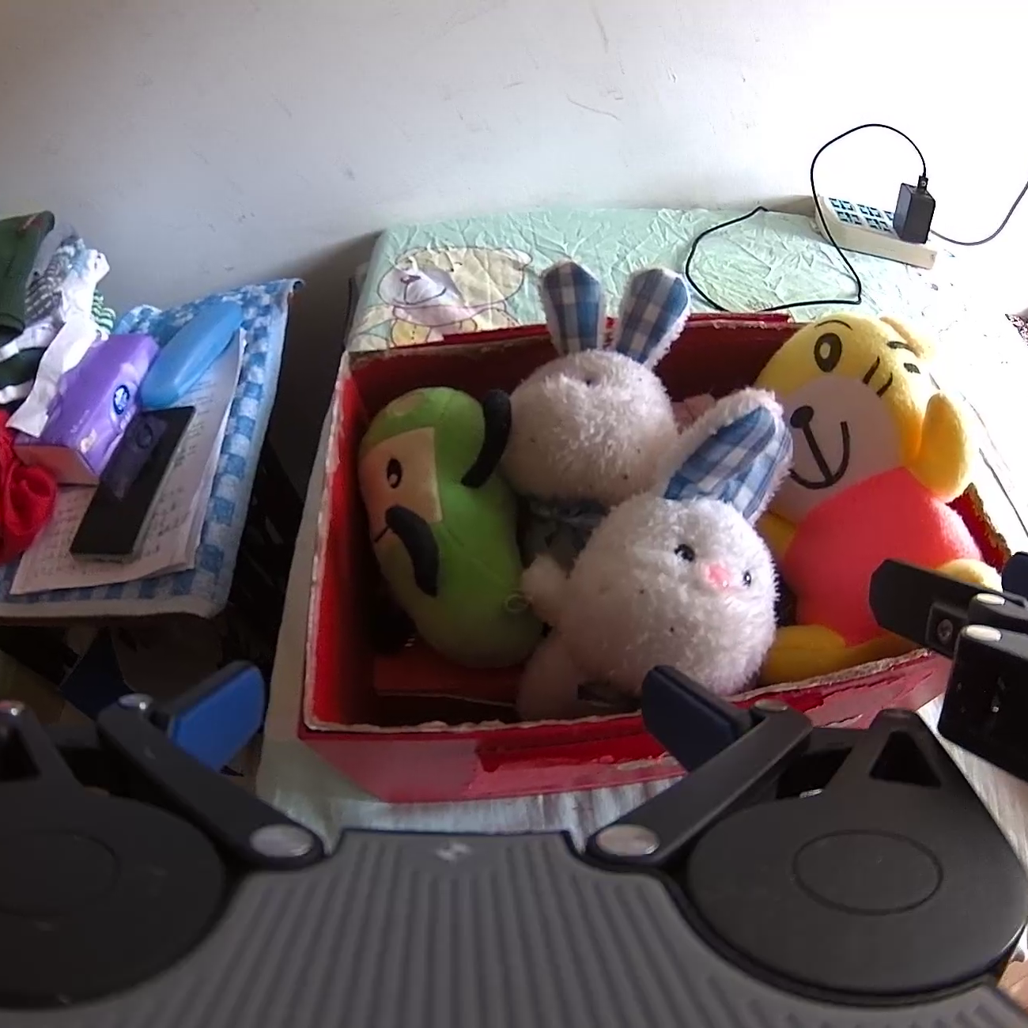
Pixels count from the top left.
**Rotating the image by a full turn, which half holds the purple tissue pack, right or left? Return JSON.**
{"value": "left"}

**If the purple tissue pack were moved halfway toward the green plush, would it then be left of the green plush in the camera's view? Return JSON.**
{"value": "yes"}

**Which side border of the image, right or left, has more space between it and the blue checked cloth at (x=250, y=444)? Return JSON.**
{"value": "right"}

